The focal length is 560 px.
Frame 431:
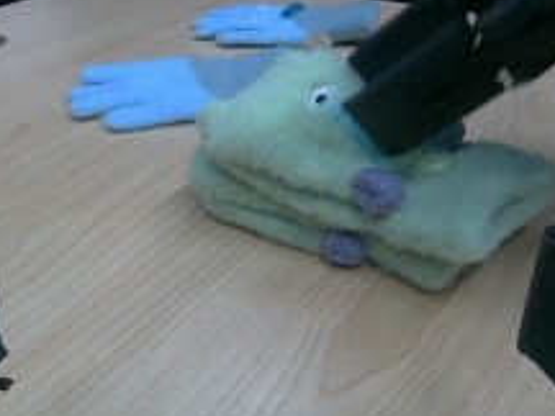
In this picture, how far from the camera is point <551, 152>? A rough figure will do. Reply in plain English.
The camera is 27 cm from point <551, 152>.

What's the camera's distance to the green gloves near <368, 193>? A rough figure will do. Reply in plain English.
That's 18 cm.

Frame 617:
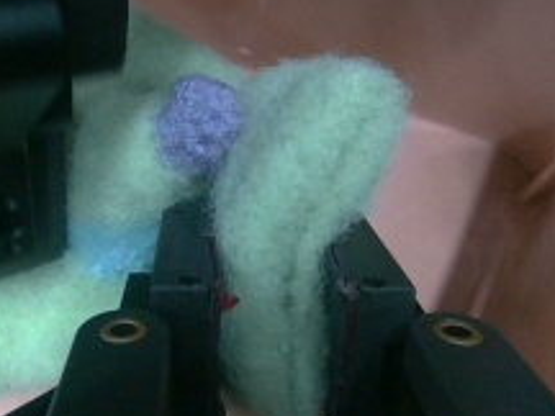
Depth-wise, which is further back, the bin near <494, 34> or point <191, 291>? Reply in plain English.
It would be the bin near <494, 34>.

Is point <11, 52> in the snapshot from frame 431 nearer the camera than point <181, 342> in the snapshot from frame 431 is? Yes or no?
no

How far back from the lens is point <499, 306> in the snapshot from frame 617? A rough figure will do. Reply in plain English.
Its depth is about 15 cm.

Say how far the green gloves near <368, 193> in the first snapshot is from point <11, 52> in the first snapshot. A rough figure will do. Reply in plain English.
Roughly 34 cm.

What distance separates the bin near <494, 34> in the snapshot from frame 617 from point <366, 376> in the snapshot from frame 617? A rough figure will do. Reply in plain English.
~8 cm

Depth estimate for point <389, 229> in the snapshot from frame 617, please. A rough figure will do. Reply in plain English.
The camera is 16 cm from point <389, 229> in the snapshot from frame 617.

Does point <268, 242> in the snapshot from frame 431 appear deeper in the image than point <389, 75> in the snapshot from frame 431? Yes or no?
yes

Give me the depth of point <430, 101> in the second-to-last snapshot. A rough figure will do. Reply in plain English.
Roughly 17 cm from the viewpoint.

